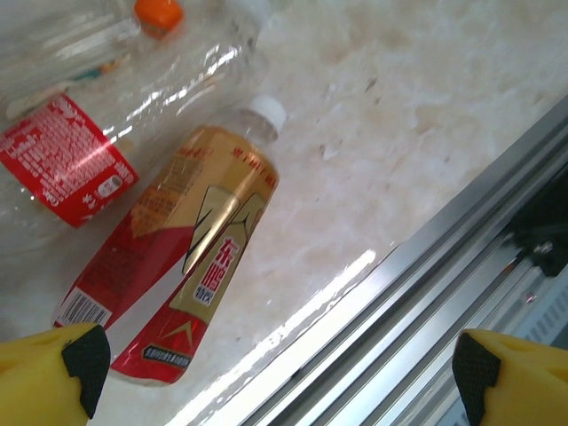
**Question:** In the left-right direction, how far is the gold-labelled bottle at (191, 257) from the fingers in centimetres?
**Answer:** left 4.6 centimeters

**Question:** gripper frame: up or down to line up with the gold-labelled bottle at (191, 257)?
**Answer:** down

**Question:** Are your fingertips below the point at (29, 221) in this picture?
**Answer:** yes

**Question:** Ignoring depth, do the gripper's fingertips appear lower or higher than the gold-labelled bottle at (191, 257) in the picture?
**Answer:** lower

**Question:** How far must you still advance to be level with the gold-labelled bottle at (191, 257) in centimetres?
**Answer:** around 8.1 centimeters

